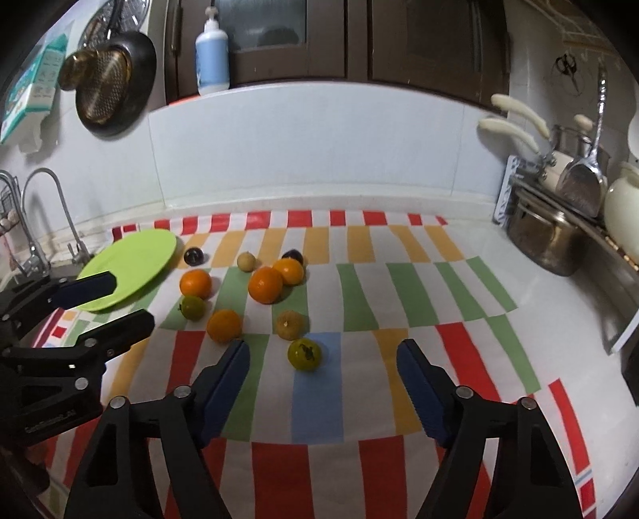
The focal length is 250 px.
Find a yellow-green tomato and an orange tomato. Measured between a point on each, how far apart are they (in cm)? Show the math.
Yellow-green tomato: pixel (304, 353), depth ≈ 18.9 cm
Orange tomato: pixel (264, 283), depth ≈ 24.8 cm
Gap across the image ≈ 7.0 cm
Depth gap = 24.8 − 18.9 = 5.9 cm
Total distance = √(gap across the image² + depth gap²) = √(7.0² + 5.9²) = 9.2 cm
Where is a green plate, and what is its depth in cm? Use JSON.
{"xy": [136, 258], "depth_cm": 33.5}
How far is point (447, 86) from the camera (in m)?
0.347
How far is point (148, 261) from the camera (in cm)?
32.6
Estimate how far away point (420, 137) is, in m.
0.369
